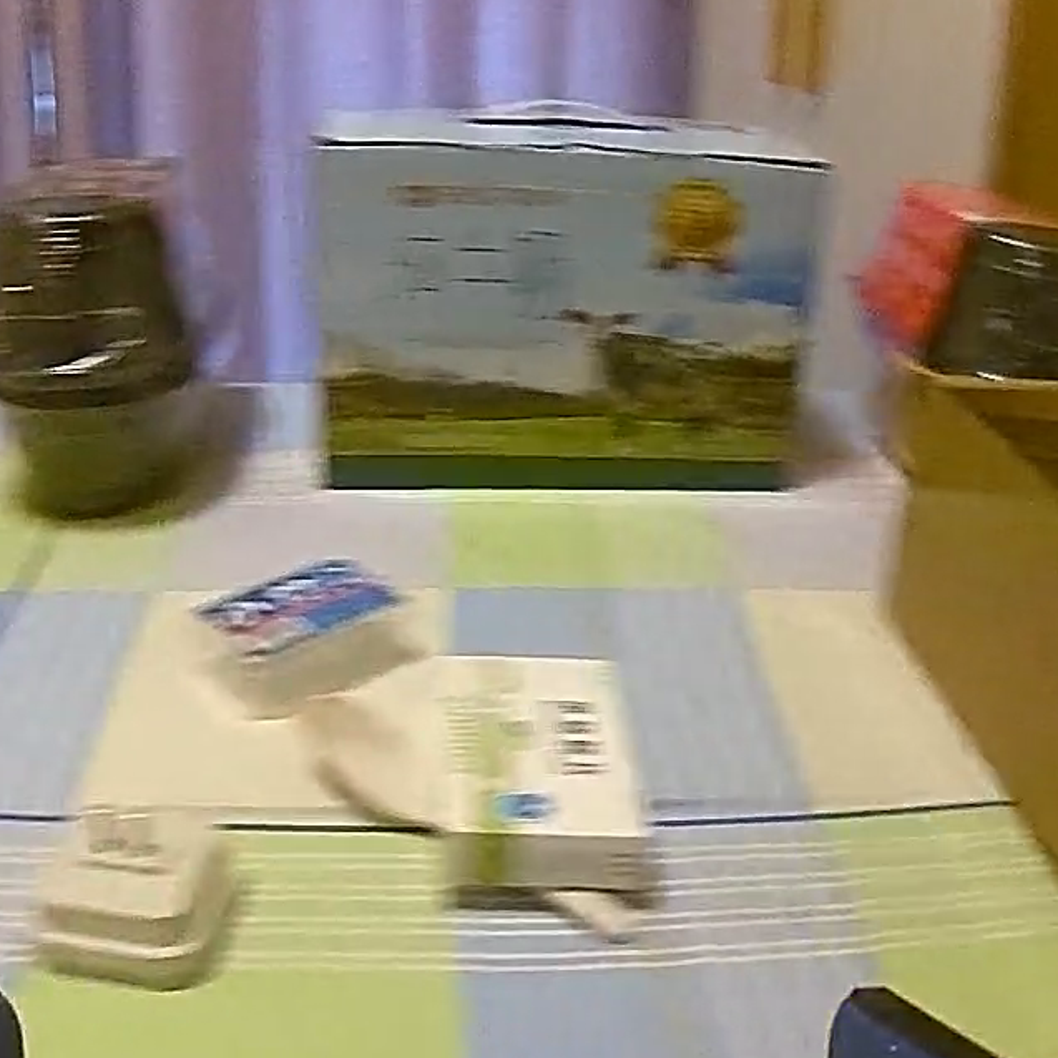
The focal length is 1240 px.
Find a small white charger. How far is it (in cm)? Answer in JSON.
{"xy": [132, 912], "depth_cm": 39.3}
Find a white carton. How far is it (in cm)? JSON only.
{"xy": [545, 773], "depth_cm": 45.1}
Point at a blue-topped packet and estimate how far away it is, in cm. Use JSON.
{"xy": [298, 623], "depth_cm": 53.3}
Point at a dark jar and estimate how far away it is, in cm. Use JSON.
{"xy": [83, 354], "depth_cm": 60.1}
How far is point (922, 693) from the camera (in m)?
0.549
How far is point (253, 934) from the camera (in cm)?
42.3
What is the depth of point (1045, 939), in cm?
41.8
